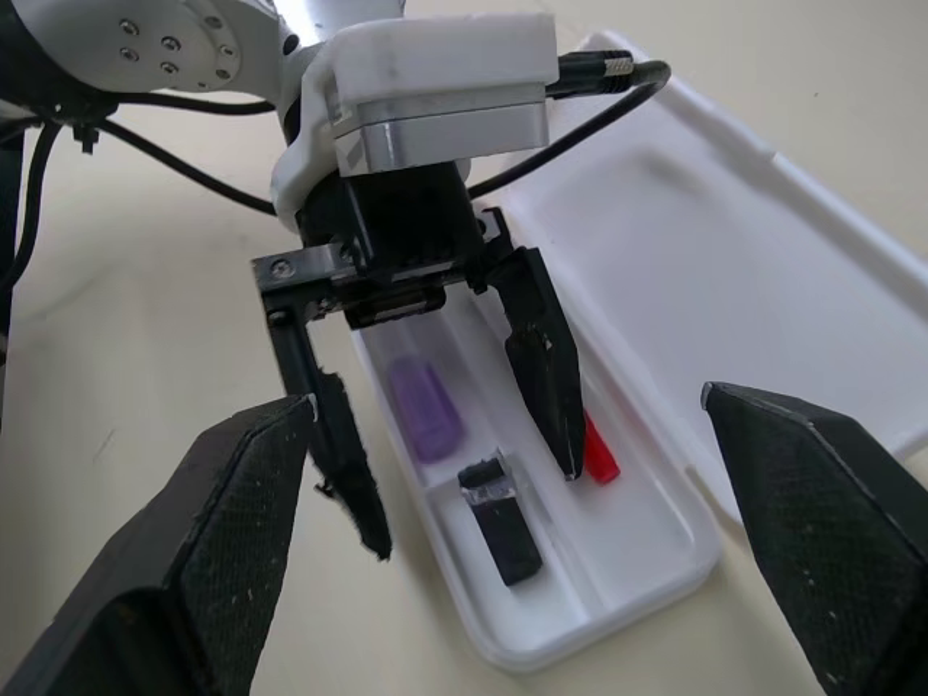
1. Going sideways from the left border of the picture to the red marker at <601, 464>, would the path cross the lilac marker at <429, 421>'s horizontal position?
yes
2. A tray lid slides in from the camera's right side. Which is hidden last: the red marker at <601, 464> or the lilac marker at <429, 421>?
the lilac marker
